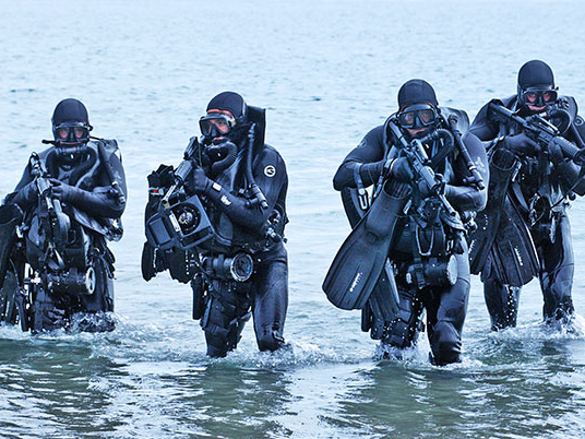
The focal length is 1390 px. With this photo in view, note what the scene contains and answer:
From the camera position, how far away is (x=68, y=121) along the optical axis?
11.8 m

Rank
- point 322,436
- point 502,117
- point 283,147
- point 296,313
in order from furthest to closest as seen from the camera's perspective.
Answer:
point 283,147
point 296,313
point 502,117
point 322,436

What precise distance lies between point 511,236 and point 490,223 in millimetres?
213

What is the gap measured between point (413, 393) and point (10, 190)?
540 inches

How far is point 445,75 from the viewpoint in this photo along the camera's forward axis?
47.1 m

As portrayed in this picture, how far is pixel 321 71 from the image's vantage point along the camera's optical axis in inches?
1901

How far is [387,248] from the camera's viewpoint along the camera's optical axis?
10.5 meters

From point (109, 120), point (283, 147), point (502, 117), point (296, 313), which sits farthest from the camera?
point (109, 120)

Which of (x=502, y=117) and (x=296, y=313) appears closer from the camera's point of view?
(x=502, y=117)

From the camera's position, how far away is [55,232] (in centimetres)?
1166

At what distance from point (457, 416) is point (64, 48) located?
164ft

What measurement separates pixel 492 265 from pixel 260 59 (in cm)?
4253

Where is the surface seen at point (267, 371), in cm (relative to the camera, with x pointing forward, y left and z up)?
(1112, 20, -122)

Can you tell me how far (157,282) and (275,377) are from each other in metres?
5.26

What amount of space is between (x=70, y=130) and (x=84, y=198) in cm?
61

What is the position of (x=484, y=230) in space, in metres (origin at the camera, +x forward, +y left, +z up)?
(11.80, -1.62, -0.10)

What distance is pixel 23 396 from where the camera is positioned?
10.5 m

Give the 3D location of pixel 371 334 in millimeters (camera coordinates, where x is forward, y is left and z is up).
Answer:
(10876, -618, -900)

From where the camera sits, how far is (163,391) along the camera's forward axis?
10646mm

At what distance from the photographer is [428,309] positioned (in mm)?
10690

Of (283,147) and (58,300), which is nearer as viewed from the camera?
(58,300)

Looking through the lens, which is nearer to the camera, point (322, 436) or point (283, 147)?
point (322, 436)

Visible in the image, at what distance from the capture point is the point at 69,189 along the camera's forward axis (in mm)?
11613
